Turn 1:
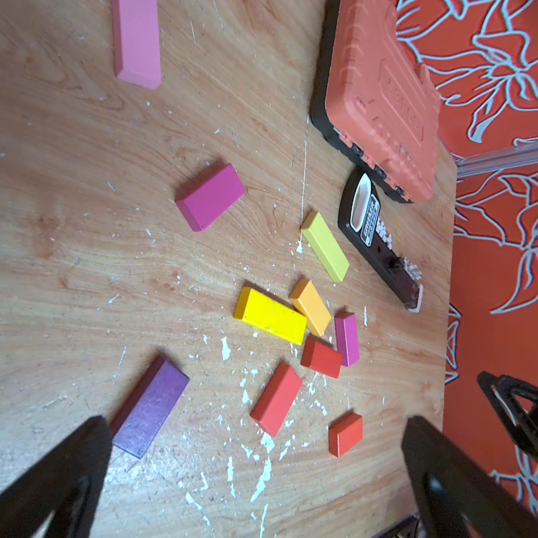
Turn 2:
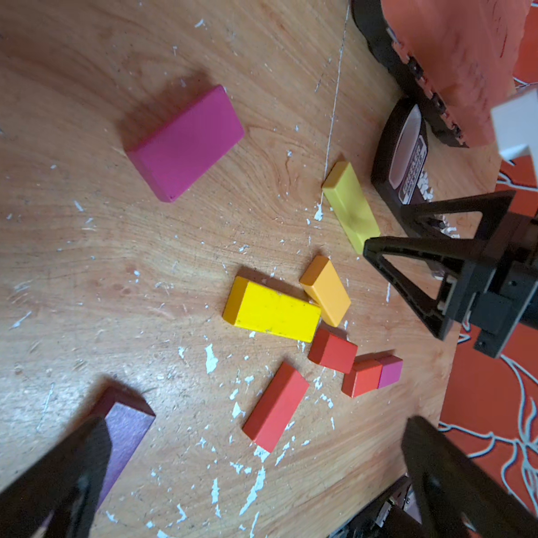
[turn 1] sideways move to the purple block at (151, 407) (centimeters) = left 7.4
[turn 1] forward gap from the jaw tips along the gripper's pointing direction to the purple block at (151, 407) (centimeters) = 8.6
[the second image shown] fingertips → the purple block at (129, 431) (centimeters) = 9.8
